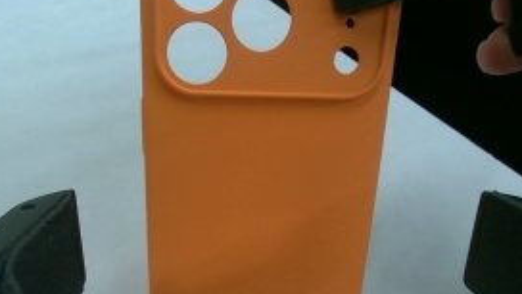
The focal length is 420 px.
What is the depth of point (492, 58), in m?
0.14
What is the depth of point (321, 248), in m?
0.14
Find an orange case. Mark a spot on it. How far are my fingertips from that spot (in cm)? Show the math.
Where the fingertips would meet: pixel (268, 225), depth: about 11.2 cm
Orange case: pixel (261, 139), depth: about 12.3 cm
Ahead = object depth - fingertip depth = 12.3 - 11.2 = 1.1 cm
Right of the fingertips: about -0.1 cm
Down from the fingertips: about -2.5 cm
Straight-line distance = sqrt(ahead^2 + right^2 + down^2) = sqrt(1.1^2 + (-0.1)^2 + (-2.5)^2) = 2.7 cm
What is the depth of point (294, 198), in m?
0.13
